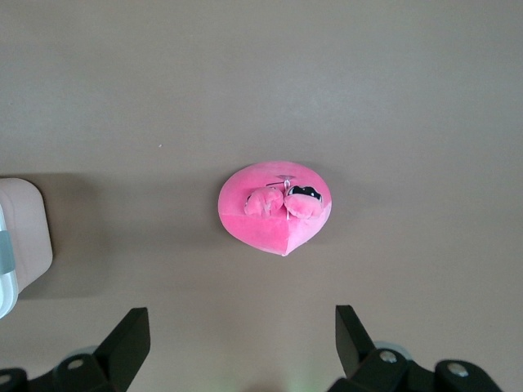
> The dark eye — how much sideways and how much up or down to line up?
Right: 7.7 cm, up: 3.6 cm.
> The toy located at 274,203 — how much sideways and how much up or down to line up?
Right: 2.9 cm, up: 1.9 cm.
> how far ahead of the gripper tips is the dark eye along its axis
28.0 cm.
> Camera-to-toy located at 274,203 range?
43.4 cm.
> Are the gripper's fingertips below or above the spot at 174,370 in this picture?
Above.
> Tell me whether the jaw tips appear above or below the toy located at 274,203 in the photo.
Below.
